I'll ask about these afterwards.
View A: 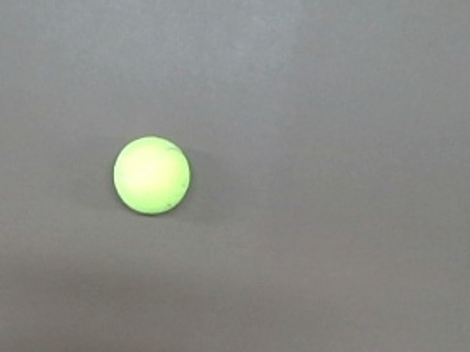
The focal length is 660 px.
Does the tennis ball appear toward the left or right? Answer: left
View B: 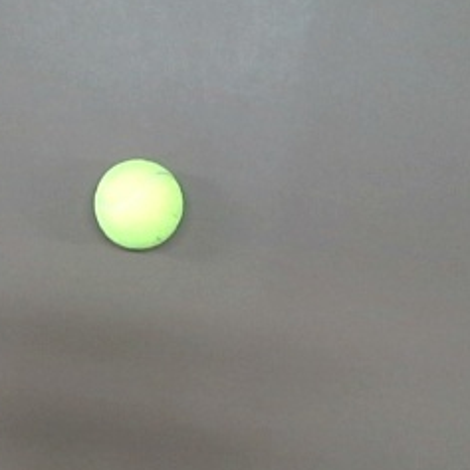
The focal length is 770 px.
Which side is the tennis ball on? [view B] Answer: left
